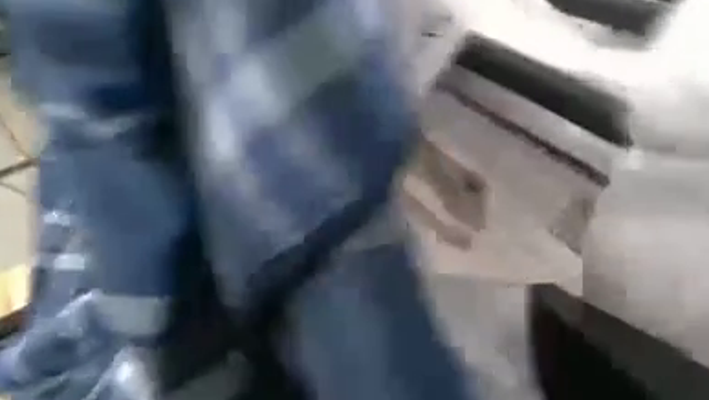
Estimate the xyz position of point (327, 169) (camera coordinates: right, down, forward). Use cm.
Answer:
(-0.3, -0.3, 7.0)

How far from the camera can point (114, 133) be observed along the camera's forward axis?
0.272 feet

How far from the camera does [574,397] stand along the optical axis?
8.6 centimetres

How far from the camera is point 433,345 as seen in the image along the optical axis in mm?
70

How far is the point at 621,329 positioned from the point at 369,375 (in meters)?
0.039

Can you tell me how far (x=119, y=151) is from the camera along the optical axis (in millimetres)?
83

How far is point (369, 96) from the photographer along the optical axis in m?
0.069

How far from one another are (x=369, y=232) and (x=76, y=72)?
4.5 centimetres

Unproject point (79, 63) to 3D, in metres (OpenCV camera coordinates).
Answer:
(-0.036, -0.018, 0.080)

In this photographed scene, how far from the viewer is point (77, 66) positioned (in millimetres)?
81

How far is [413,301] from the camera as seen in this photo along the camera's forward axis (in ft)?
0.228

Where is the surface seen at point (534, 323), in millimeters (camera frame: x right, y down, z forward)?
(32, 22, 104)

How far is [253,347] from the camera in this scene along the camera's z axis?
0.075 meters

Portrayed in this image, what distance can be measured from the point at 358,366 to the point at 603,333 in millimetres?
37

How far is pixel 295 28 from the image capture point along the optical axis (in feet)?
0.232
